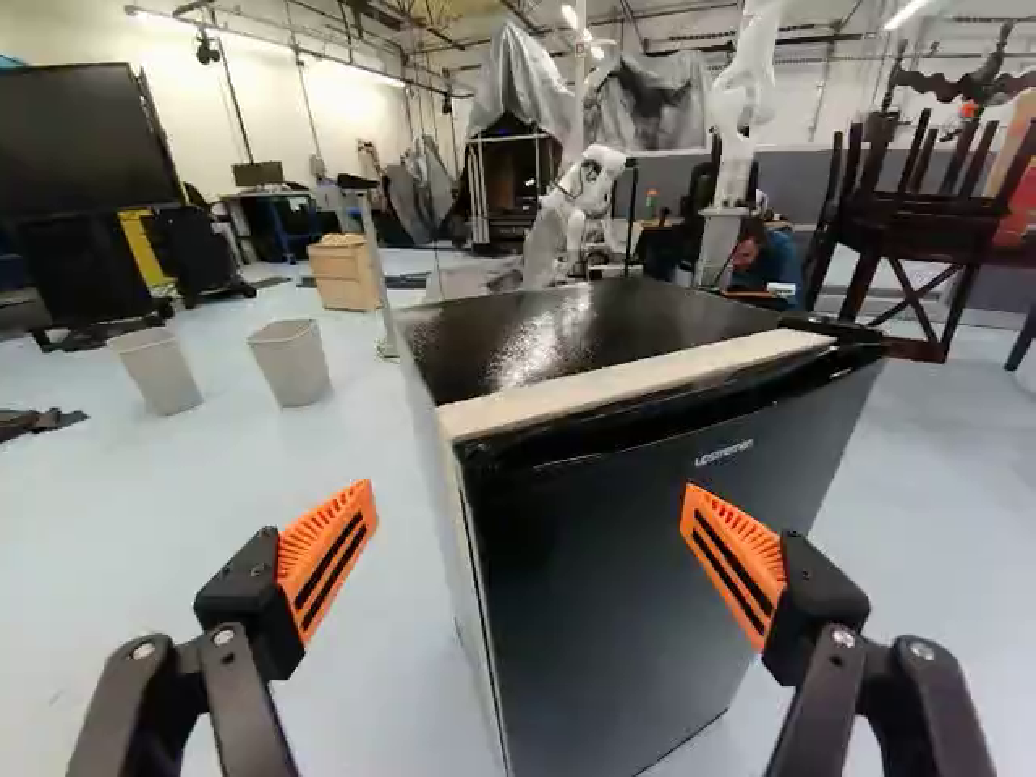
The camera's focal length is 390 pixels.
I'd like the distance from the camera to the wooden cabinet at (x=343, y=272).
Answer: 10.6 feet
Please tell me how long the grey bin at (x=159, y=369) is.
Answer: 1.5 feet
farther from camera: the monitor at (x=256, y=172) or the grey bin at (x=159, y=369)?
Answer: The monitor
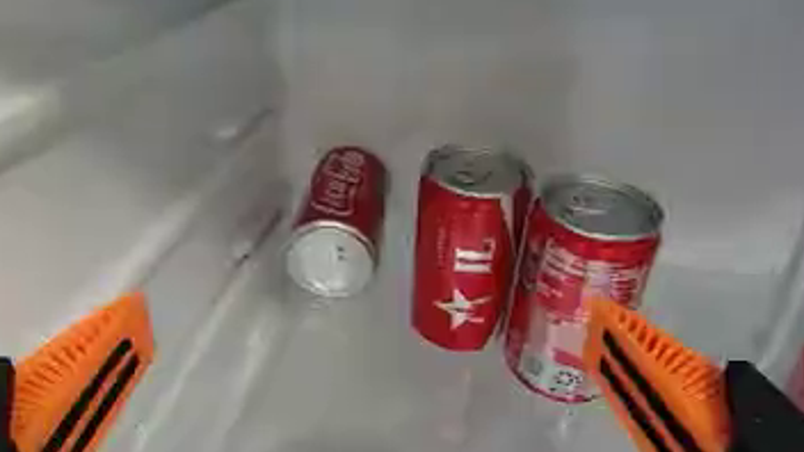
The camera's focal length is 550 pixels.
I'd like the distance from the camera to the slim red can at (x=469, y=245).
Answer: 0.9 feet
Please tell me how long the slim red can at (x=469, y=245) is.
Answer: 0.4 feet
